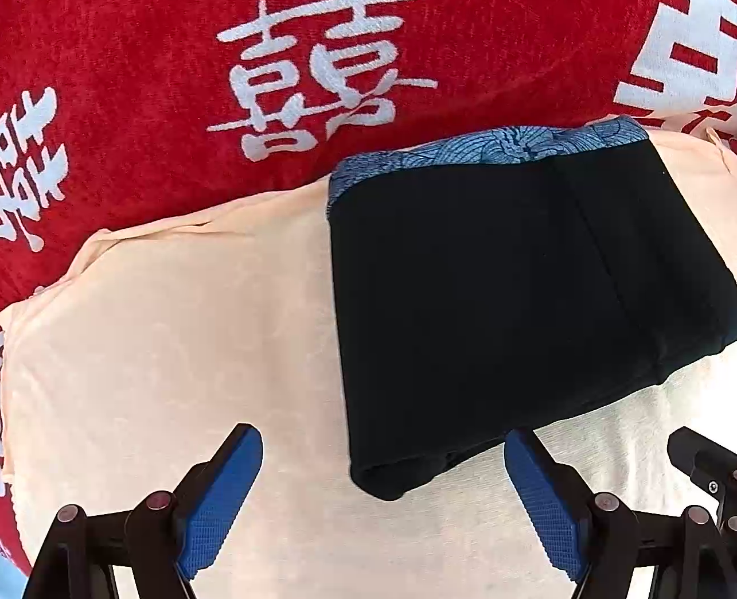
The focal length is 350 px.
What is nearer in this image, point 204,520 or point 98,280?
point 204,520

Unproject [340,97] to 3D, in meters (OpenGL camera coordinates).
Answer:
(-0.022, 0.157, -0.242)

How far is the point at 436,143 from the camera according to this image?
0.224 meters

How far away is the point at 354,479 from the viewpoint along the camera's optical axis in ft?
0.573

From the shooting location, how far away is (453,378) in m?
0.171

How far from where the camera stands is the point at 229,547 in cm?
22.9

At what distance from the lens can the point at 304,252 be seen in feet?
1.006

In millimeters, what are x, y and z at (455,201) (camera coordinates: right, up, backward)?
(53, 61, -209)

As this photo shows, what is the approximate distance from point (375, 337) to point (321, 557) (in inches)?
7.30

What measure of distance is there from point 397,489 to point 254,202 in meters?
0.282

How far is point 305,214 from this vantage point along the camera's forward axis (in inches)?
12.51

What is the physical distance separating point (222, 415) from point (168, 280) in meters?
0.148

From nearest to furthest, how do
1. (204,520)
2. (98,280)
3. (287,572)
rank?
(204,520), (287,572), (98,280)

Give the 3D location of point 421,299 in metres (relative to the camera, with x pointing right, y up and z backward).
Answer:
(0.029, 0.000, -0.189)

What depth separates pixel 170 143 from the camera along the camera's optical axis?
10.21 inches

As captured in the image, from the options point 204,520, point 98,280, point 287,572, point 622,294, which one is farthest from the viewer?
point 98,280

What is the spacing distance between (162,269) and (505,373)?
32.9cm

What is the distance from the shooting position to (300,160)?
29.8cm

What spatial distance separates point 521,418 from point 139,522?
16.2cm

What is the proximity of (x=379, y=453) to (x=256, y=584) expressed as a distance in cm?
19.6

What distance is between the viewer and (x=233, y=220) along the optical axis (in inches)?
13.00

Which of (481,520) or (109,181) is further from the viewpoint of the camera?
(109,181)

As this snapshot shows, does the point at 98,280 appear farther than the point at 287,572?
Yes
